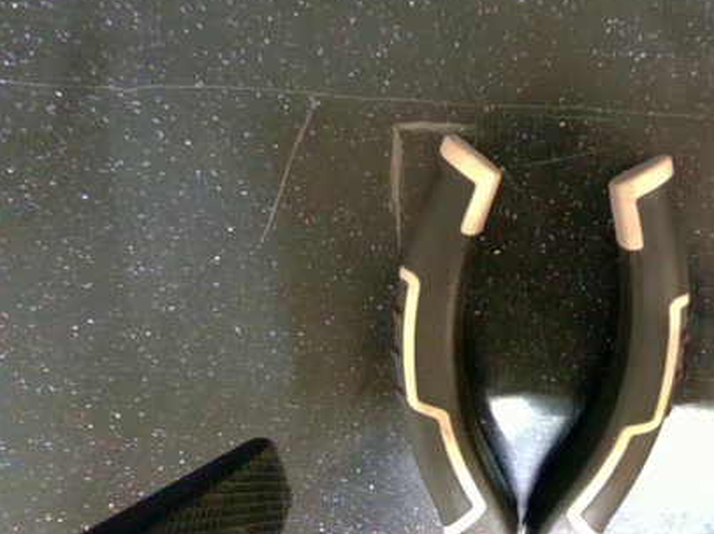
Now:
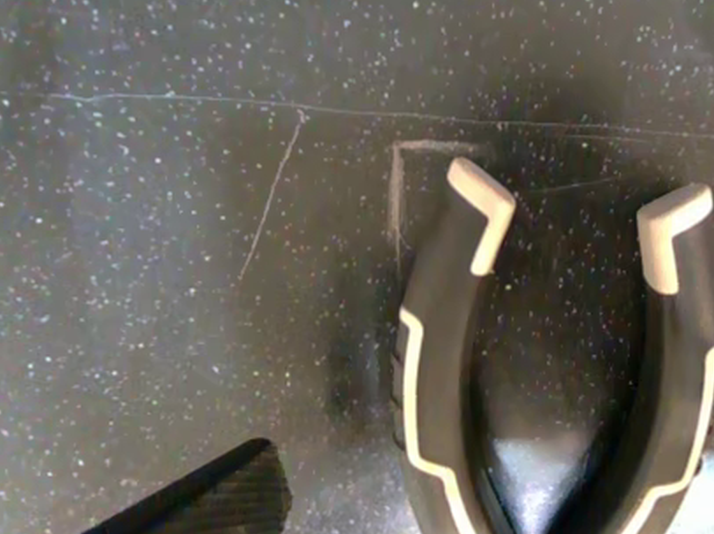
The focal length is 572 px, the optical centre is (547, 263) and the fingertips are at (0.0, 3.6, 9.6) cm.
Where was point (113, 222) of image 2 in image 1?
[148, 197]
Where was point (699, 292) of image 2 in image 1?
[662, 249]
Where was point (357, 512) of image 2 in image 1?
[363, 461]
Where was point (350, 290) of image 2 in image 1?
[356, 257]
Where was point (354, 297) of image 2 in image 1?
[360, 263]
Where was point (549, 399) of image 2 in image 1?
[535, 355]
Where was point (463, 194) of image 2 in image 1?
[453, 163]
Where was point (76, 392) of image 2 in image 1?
[114, 351]
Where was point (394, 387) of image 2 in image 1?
[395, 338]
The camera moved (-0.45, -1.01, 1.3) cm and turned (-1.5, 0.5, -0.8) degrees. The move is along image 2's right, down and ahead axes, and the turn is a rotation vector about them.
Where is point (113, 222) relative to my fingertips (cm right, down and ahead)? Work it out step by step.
Same point in image 1: (148, 197)
Lens distortion: small
Corrected for the turn = (148, 197) rotated by (1.5, -0.5, 0.8) degrees = (140, 176)
Parallax in y = 176 − 222 = -46 px
Pixels from centre = 176 − 263 = -87 px
Depth = (focal length × move down − pixels from centre × move ahead) / parallax = (572 × (-1.01) − (-87) × 1.3) / (-46) = (-577.72 − (-113.1)) / (-46) = -464.62 / (-46) = 10.1 cm
Right of the camera = (x − centre x) × depth / focal length = (113 − 547) × 10.1 / 572 = -7.7 cm
Down from the camera = (y − centre y) × depth / focal length = (222 − 263) × 10.1 / 572 = -0.7 cm
Offset = (right, down, depth) − fingertips = (-7.7, -0.7, 10.1) − (0.0, 3.6, 9.6) = (-7.7, -4.3, 0.5) cm
If I closed now, would that point be between the fingertips? no
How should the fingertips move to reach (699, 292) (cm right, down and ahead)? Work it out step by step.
Same point in image 1: (662, 249)
Lens distortion: small
Corrected for the turn = (662, 249) rotated by (1.5, -0.5, 0.8) degrees = (657, 236)
Parallax in y = 236 − 292 = -56 px
Pixels from centre = 236 − 263 = -27 px
Depth = (focal length × move down − pixels from centre × move ahead) / parallax = (572 × (-1.01) − (-27) × 1.3) / (-56) = (-577.72 − (-35.1)) / (-56) = -542.62 / (-56) = 9.7 cm
Right of the camera = (x − centre x) × depth / focal length = (699 − 547) × 9.7 / 572 = 2.6 cm
Down from the camera = (y − centre y) × depth / focal length = (292 − 263) × 9.7 / 572 = 0.5 cm
Offset = (right, down, depth) − fingertips = (2.6, 0.5, 9.7) − (0.0, 3.6, 9.6) = (2.6, -3.1, 0.1) cm
If I closed now, would that point be between the fingertips? no
